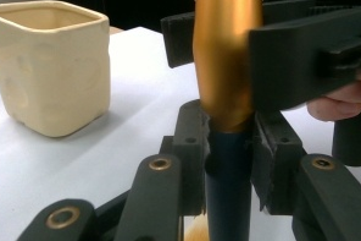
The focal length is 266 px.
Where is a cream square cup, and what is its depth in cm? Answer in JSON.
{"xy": [46, 69], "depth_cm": 21.3}
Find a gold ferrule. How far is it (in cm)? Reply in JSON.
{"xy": [226, 58], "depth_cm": 7.5}
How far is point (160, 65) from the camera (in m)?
0.442
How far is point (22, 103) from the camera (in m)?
0.238
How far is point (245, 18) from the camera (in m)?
0.074
